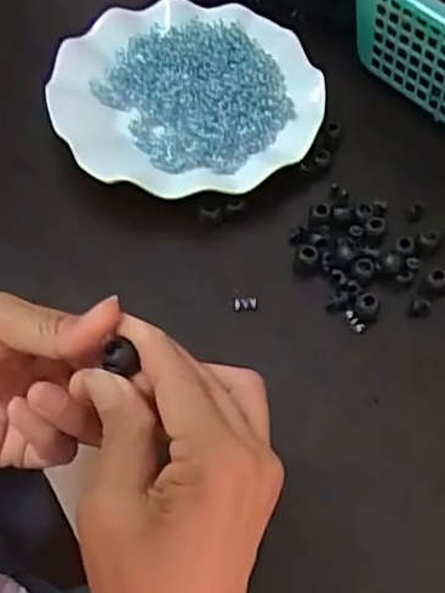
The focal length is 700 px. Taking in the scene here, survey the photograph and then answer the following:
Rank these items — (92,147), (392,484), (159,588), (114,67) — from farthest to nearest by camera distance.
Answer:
(114,67), (92,147), (392,484), (159,588)

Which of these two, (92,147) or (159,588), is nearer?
(159,588)

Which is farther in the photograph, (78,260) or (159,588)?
(78,260)

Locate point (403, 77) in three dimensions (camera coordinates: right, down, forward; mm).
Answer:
(128, -155, 494)

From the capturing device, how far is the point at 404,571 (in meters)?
0.35

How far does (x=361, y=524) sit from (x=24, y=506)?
0.50 m

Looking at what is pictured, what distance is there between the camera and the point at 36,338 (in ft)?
0.95

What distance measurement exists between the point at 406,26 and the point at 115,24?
0.680ft

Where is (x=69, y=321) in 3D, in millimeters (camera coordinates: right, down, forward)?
(-62, 11, 288)

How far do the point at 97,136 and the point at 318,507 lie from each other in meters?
0.27

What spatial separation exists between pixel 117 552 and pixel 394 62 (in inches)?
15.38

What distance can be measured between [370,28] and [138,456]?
1.133 feet

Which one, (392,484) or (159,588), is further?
(392,484)

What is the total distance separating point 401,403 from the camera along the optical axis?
392mm

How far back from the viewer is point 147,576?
237 millimetres

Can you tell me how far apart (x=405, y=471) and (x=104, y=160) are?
258 millimetres

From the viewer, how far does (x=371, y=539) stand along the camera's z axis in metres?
0.36

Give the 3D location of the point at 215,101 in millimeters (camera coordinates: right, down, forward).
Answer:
(-5, -132, 477)

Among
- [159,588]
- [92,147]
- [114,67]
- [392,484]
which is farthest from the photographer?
[114,67]

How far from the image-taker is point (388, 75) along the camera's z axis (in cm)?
51.0

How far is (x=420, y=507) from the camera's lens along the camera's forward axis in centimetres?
36.4

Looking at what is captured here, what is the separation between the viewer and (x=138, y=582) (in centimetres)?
23.7

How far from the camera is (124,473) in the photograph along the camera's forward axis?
0.26 metres
